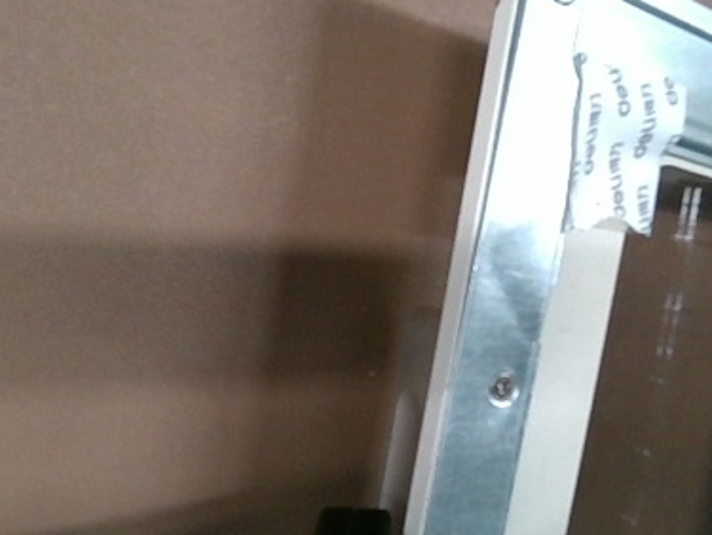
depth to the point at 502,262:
0.128 m.
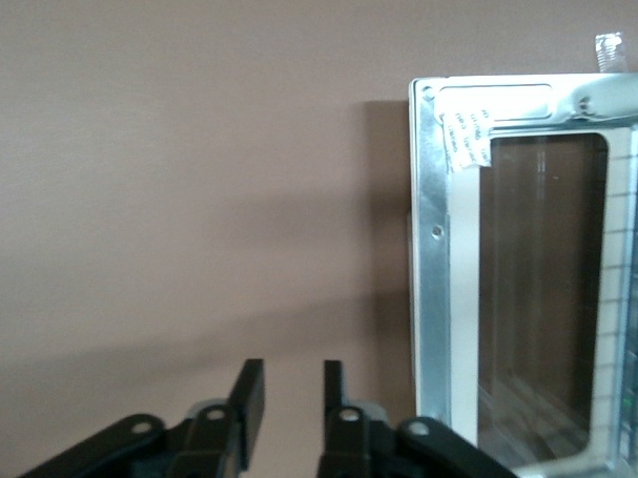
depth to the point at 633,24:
0.285 m.
